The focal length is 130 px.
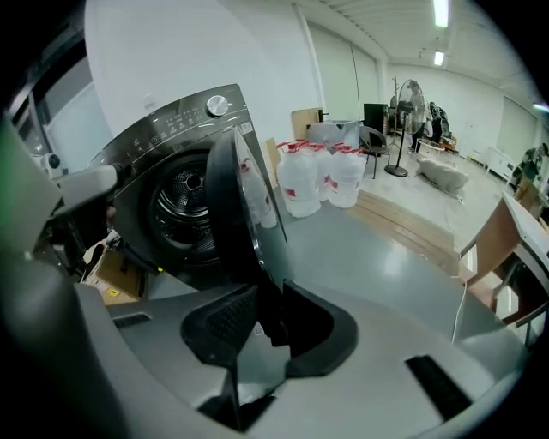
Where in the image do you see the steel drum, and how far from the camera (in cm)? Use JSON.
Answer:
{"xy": [184, 207], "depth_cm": 41.9}

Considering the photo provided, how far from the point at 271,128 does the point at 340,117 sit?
190.8 centimetres

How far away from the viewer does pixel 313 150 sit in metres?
0.979

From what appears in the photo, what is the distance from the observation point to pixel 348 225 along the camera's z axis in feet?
2.860

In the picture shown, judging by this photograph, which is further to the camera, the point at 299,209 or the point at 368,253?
the point at 299,209

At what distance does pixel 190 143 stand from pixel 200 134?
0.039m

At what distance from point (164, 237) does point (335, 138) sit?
5.714 ft

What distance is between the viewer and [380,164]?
202.3cm

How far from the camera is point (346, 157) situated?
33.78 inches

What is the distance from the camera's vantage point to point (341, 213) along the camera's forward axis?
996 mm

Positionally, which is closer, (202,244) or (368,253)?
(202,244)

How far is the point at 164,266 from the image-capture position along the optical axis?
41.7 cm

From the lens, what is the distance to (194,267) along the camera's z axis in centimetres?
50.8

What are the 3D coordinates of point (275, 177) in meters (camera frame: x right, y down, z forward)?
(-0.009, -0.471, 1.488)

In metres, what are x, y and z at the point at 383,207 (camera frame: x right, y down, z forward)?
(1.055, -0.095, 1.051)

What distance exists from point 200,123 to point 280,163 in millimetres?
582

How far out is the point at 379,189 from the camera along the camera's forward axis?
147.0 centimetres

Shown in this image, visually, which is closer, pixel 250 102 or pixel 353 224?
pixel 353 224
